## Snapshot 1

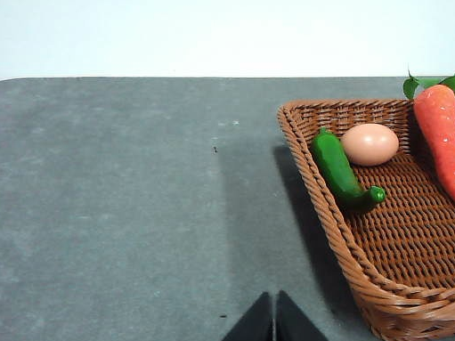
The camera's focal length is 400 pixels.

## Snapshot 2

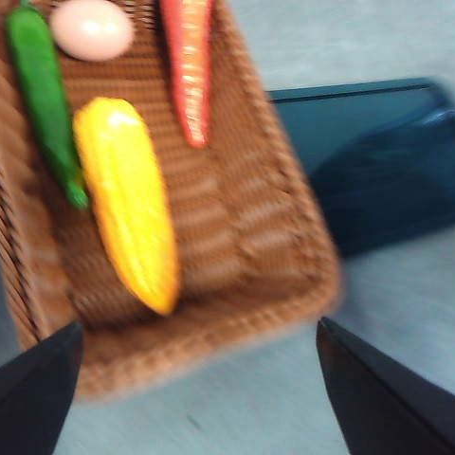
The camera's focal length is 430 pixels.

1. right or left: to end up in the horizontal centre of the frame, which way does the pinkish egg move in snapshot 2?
Right.
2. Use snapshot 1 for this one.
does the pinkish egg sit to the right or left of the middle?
Right.
